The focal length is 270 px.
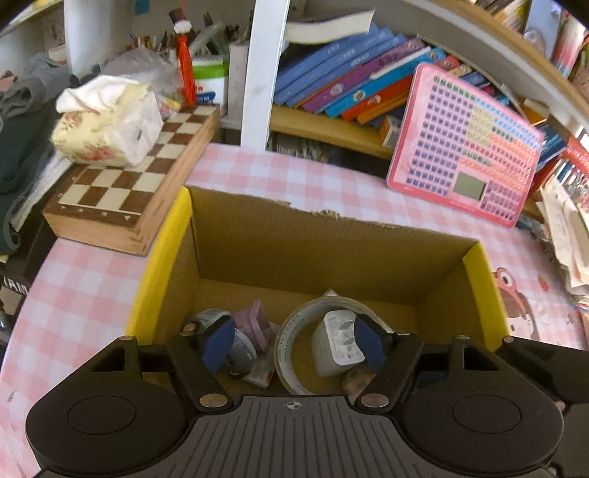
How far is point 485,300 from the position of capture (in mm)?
175

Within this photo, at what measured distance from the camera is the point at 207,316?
19.9 cm

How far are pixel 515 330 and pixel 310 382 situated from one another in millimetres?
316

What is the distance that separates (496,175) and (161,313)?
532 mm

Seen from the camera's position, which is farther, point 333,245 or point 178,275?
point 333,245

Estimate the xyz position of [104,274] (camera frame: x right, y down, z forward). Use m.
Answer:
(-0.201, 0.022, 0.239)

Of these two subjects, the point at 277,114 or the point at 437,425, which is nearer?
the point at 437,425

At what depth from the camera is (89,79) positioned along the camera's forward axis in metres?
0.33

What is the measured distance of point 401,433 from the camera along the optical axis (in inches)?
1.84

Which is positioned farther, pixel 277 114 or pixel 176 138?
pixel 277 114

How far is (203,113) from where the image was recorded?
14.47 inches

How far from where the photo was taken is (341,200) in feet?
1.21

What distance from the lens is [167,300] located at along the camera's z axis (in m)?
0.15

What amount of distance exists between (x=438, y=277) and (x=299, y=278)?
0.433 ft

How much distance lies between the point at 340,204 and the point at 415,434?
0.34 metres

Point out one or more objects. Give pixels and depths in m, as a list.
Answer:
- white plug charger (337, 342): 0.191 m
- cardboard box (162, 272): 0.143 m
- bookshelf (350, 85): 0.384 m
- pink keyboard toy (464, 143): 0.363 m
- tissue pack (107, 125): 0.217 m
- tape roll (291, 331): 0.199 m

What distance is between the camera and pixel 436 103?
1.097 feet

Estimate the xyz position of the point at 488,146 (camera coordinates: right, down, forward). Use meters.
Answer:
(0.332, -0.184, 0.360)
